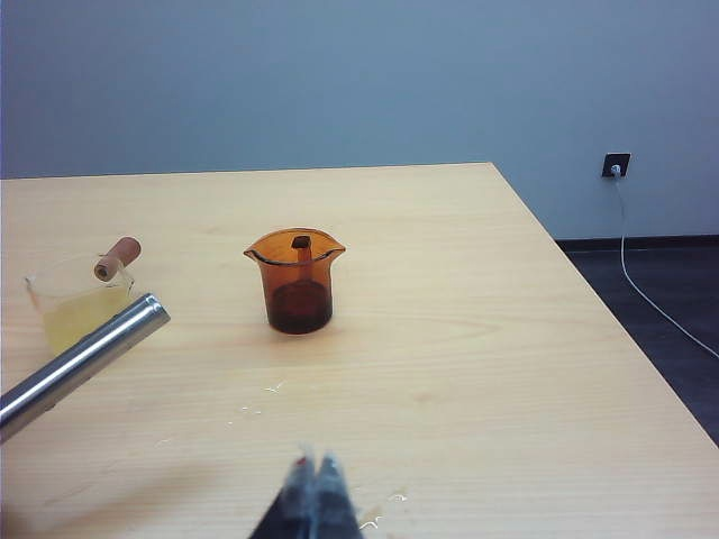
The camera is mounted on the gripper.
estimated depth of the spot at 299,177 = 67.6cm
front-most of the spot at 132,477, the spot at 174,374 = The spot at 132,477
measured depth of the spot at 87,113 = 155.3cm
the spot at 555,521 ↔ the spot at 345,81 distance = 150.2cm
